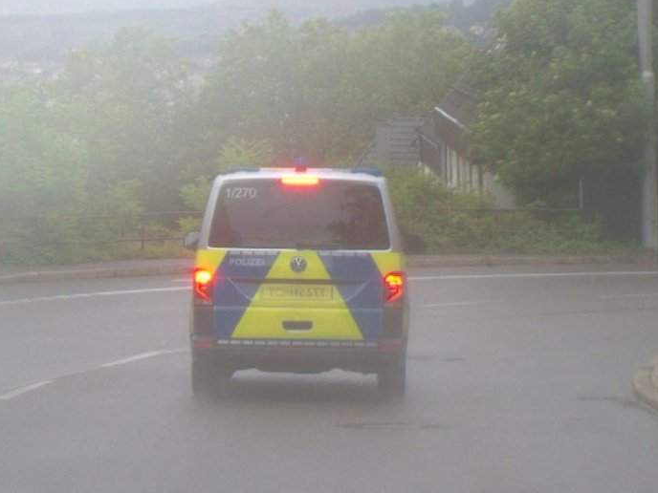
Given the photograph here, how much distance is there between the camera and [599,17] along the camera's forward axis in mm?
71313

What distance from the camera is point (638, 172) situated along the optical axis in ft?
228

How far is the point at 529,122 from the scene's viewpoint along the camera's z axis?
6946 centimetres

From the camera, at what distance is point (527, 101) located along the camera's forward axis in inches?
2738

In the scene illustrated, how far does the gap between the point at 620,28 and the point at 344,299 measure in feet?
142

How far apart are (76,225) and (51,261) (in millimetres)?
3167

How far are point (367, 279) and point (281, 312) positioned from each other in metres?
0.77

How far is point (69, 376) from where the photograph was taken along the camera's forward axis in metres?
28.7

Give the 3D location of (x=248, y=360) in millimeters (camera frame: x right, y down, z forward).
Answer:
(-667, 936, 27089)

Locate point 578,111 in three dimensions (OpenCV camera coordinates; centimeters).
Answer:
(520, -282, 6872)

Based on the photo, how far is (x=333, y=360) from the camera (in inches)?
1064

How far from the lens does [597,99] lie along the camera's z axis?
68.7m

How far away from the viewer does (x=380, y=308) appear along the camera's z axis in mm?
26983

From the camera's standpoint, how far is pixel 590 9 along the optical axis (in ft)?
234

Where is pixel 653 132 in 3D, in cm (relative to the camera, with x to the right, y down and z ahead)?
(679, -237, 6878)
